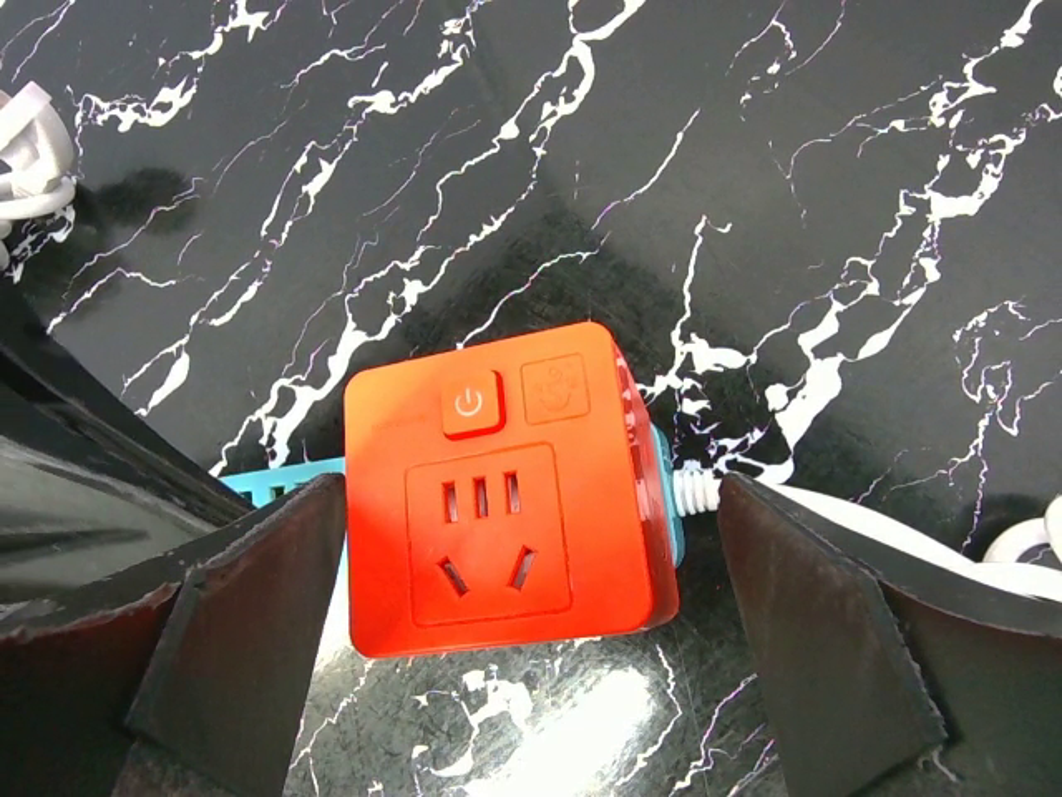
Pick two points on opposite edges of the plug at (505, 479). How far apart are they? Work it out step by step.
True size ≈ 5.7 cm
Endpoints: (491, 343), (522, 644)
Size in the image = √((522 - 491)² + (644 - 343)²) = 303 px
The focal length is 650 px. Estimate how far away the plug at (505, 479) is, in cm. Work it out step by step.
Distance = focal length · true size / size in the image = 650 · 5.7 / 303 = 12.2 cm
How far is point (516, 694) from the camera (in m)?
0.209
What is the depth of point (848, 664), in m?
0.087
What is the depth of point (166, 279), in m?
0.270
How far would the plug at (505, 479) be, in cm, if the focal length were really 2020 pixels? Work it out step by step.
Distance = focal length · true size / size in the image = 2020 · 5.7 / 303 = 38.0 cm
